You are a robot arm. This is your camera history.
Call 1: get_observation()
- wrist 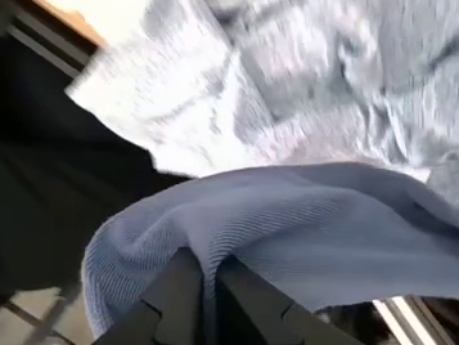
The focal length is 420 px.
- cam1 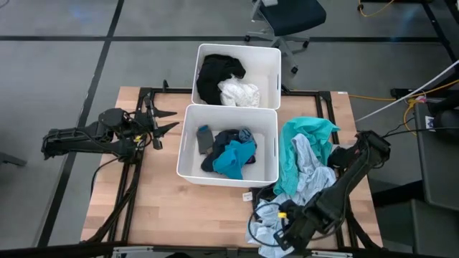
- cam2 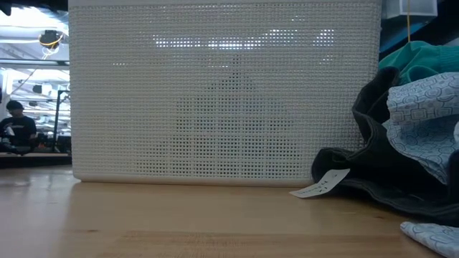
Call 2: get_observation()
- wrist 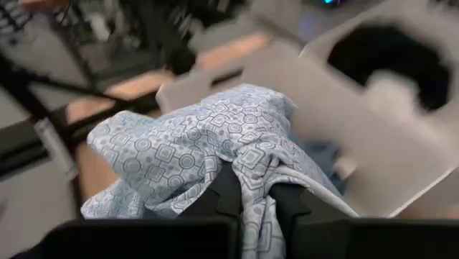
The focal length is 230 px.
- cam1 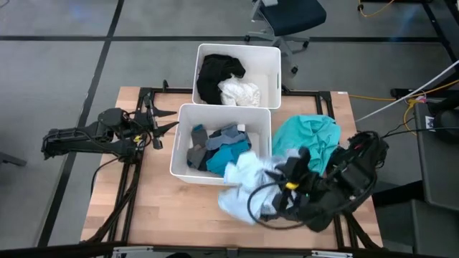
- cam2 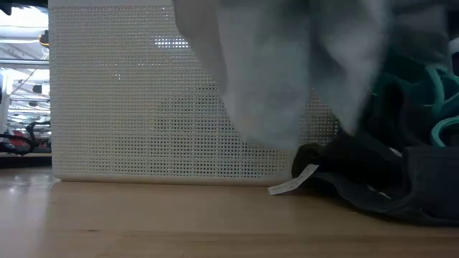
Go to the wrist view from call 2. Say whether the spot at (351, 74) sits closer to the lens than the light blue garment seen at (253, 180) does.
no
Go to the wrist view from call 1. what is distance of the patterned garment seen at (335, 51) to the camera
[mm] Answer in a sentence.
The estimated depth of the patterned garment seen at (335, 51) from the camera is 215 millimetres.
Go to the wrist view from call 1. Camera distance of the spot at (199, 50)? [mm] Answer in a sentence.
The range from the camera to the spot at (199, 50) is 217 millimetres.
